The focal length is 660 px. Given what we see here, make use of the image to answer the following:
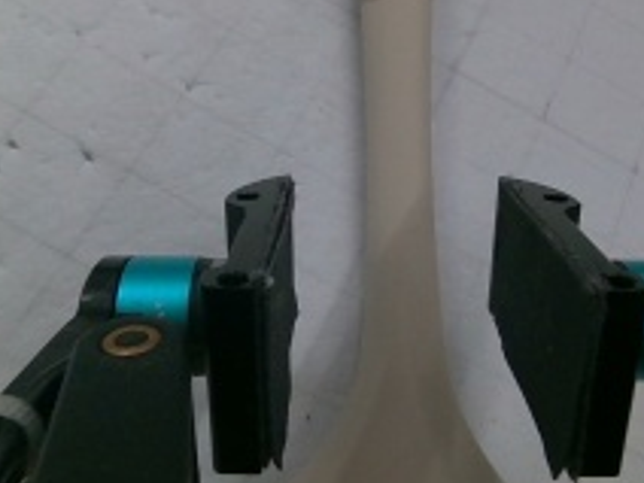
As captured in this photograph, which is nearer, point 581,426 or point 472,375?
point 581,426

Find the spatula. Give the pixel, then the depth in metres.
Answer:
(396,138), 0.138 metres

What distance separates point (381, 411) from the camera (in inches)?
4.46

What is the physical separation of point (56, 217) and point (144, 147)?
0.021 meters

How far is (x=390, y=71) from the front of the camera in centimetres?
14.3

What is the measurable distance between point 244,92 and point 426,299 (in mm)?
57

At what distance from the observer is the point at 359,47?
147 millimetres

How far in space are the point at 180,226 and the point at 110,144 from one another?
0.022 meters

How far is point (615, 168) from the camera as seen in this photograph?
14.9 centimetres

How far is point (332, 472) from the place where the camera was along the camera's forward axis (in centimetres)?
10.1

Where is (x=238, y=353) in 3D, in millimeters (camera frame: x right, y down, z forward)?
(-9, 12, 69)

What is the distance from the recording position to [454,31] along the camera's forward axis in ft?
0.500

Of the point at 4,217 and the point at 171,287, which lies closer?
the point at 171,287

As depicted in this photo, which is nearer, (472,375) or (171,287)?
(171,287)

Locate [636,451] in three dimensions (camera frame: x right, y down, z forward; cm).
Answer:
(5.9, 3.9, 12.5)

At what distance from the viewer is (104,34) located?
13.7cm

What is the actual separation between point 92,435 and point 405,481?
0.060m

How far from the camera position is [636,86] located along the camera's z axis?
157 millimetres
